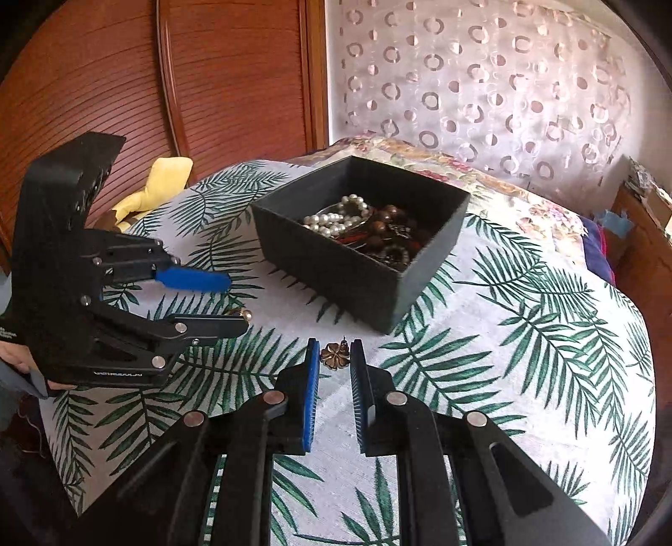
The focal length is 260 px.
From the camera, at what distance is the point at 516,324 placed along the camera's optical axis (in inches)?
6.34

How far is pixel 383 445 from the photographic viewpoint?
0.062 meters

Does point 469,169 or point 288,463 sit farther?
point 469,169

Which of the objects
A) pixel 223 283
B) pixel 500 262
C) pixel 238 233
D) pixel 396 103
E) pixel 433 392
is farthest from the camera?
pixel 396 103

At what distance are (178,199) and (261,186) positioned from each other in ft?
0.448

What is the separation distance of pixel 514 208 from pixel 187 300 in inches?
44.19

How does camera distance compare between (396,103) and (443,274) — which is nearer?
(443,274)

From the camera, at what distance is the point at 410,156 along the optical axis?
1183 mm

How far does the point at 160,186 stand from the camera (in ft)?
1.622

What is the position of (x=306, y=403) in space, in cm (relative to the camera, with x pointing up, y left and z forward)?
(-4.2, 1.0, 7.6)

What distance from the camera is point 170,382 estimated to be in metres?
0.138

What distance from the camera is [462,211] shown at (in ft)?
0.591

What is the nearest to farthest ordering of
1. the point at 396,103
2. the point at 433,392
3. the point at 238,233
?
the point at 433,392 → the point at 238,233 → the point at 396,103

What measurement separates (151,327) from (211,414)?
0.203ft

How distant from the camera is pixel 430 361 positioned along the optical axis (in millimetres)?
148

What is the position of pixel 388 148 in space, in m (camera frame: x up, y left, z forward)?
(0.638, -0.266, 1.209)

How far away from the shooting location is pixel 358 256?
0.135 m

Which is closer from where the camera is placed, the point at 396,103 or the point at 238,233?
the point at 238,233

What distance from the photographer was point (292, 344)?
161mm

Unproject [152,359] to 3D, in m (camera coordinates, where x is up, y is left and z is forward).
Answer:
(-0.040, 0.087, 0.096)

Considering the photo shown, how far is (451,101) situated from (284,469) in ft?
6.807

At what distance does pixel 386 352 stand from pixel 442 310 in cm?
5.5

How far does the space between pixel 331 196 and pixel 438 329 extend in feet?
0.524
